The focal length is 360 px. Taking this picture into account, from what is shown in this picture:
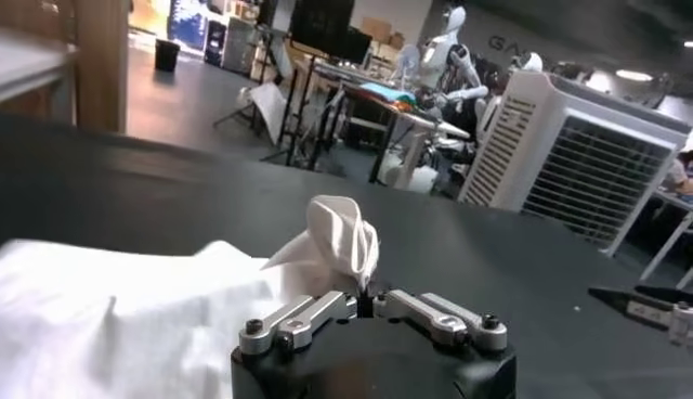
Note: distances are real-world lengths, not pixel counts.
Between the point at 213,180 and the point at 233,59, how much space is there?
592.5 centimetres

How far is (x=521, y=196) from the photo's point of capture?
4.409 feet

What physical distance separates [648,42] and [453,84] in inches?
191.42

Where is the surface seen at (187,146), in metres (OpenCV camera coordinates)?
(-1.187, -0.400, 2.638)

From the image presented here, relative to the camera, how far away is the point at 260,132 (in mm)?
3437

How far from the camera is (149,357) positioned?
0.728 feet

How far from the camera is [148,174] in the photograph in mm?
451

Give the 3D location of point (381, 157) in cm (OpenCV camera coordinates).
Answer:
(24.6, -30.7, 255.3)

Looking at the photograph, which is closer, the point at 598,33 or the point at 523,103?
the point at 523,103

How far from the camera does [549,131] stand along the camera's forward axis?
4.125 ft

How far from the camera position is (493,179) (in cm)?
148.4

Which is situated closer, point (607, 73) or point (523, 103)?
point (523, 103)

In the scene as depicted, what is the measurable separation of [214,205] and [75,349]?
23.4 centimetres

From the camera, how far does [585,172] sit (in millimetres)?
1313

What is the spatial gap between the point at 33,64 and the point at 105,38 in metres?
0.21

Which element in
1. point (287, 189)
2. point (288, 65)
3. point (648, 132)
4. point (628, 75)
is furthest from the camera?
point (628, 75)

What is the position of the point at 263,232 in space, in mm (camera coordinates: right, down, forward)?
(-98, 37, 416)

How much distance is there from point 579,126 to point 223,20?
18.809 ft

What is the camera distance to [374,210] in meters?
0.57

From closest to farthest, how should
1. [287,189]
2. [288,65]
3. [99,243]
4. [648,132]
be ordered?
[99,243] → [287,189] → [648,132] → [288,65]

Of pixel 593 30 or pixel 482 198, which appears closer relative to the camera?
pixel 482 198

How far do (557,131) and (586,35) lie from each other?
6.05 meters

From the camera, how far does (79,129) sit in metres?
0.50
